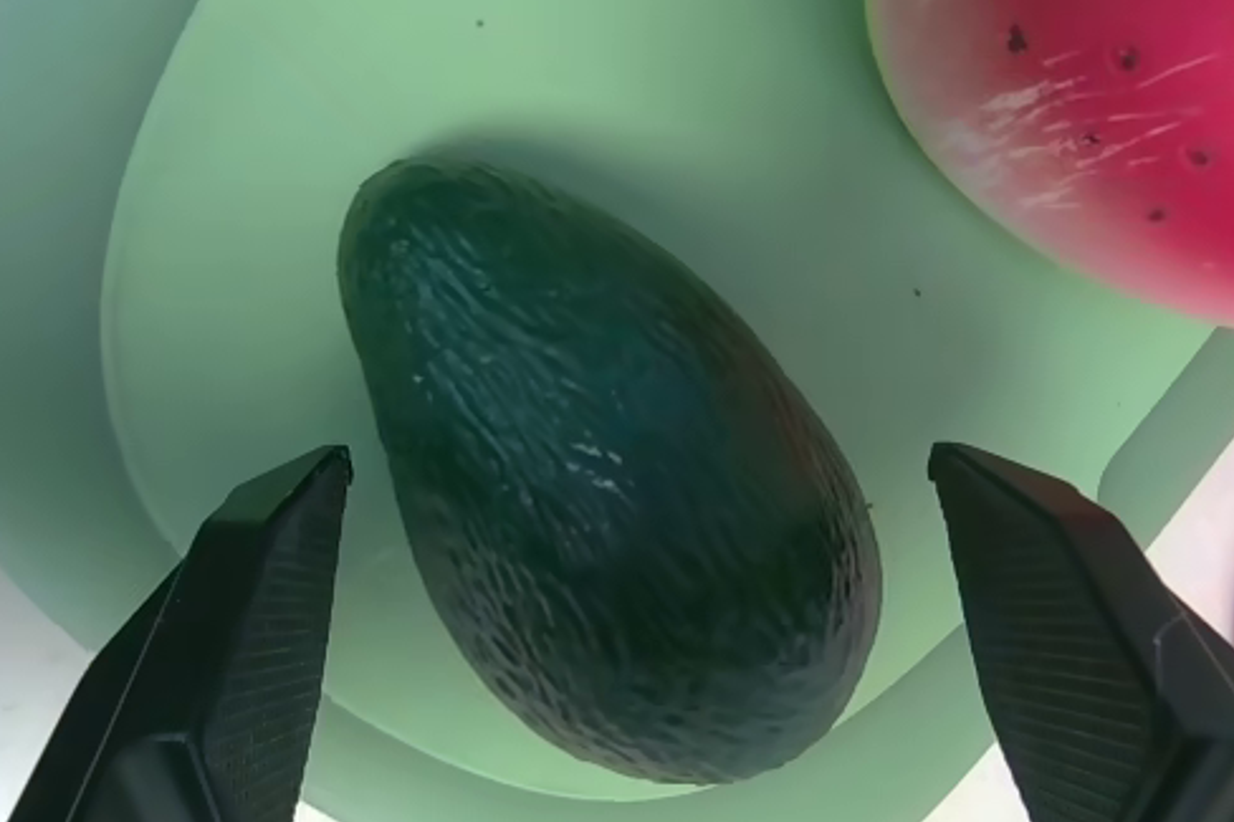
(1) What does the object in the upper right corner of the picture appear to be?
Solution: A piece of watermelon
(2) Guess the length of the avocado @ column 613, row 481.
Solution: 0.094 m or so.
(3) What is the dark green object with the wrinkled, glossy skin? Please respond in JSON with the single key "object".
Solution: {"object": "avocado"}
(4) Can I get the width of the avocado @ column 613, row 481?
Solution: That'd be about 0.052 m.
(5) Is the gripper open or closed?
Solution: The gripper is open.
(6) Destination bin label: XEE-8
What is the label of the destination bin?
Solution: XEE-8
